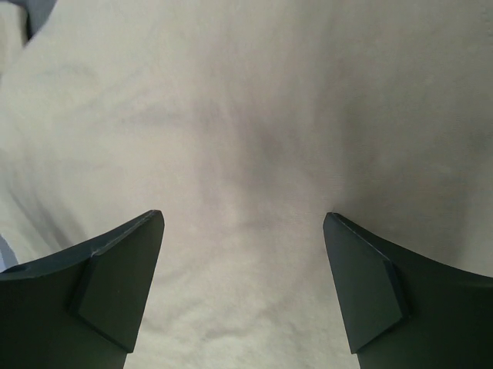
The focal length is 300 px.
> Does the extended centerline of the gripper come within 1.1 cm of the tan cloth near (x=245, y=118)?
Nope.
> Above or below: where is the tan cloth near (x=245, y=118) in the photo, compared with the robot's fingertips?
Above.
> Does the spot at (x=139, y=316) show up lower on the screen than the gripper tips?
Yep.
